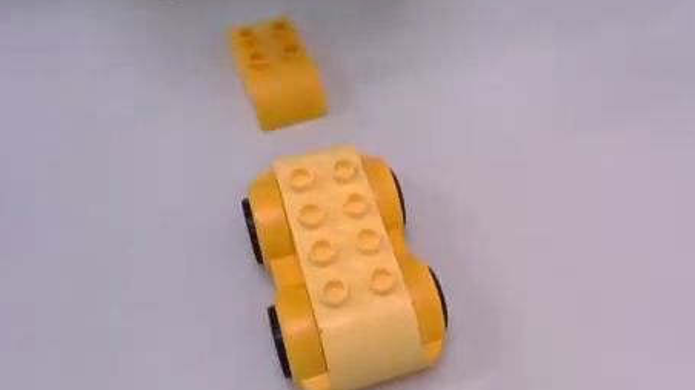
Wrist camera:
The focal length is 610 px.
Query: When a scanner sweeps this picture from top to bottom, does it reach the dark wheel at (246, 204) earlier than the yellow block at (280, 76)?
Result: No
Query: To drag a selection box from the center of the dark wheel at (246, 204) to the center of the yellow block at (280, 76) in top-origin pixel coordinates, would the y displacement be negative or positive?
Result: Negative
